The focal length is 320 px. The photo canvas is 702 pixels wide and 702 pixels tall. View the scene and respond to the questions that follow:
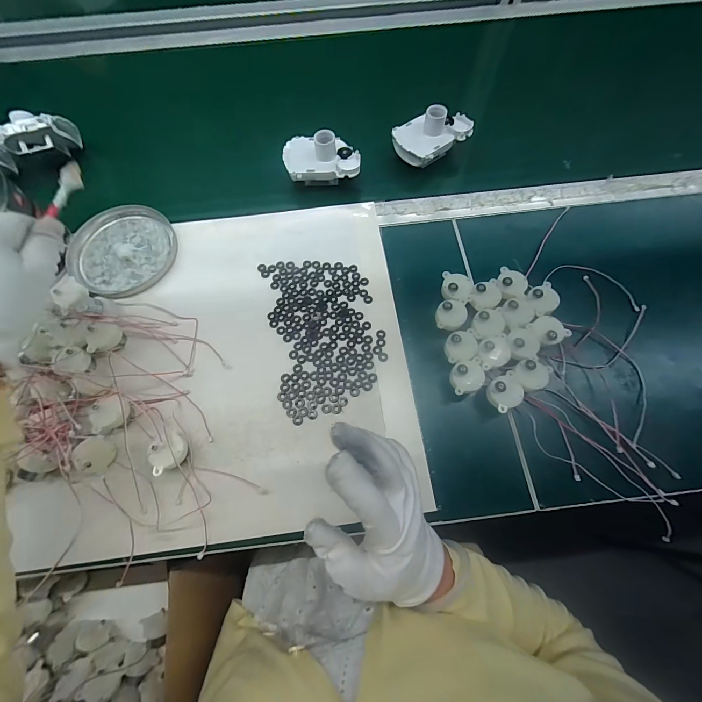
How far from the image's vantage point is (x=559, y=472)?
0.312 meters

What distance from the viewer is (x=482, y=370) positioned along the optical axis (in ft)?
1.075

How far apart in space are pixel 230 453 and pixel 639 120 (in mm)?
953

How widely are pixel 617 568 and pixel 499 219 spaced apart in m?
1.052

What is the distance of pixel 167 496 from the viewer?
0.308 metres

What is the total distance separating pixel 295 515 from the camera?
0.305 meters

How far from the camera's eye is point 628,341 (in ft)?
1.163

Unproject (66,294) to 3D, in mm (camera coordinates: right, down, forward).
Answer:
(-321, -63, 364)

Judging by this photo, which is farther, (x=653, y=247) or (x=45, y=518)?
(x=653, y=247)

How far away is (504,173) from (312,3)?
0.642 meters

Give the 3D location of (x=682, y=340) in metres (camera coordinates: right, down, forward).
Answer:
(0.357, -0.011, 0.347)

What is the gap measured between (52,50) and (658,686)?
2018 millimetres

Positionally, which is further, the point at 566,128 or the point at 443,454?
the point at 566,128

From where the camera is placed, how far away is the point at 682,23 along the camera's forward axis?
57.5 cm

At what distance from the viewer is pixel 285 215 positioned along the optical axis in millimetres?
427

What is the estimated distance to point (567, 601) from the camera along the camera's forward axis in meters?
1.035

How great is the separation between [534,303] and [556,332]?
0.039 m

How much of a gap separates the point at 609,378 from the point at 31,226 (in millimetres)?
561

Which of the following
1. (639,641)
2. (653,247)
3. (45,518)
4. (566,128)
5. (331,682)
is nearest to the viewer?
(331,682)

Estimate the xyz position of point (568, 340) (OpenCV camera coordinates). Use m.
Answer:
(0.243, -0.012, 0.360)

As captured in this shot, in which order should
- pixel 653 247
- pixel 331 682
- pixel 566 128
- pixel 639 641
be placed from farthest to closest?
pixel 639 641 → pixel 566 128 → pixel 653 247 → pixel 331 682

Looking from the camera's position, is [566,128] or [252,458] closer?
[252,458]

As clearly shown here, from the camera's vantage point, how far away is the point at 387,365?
0.356 m
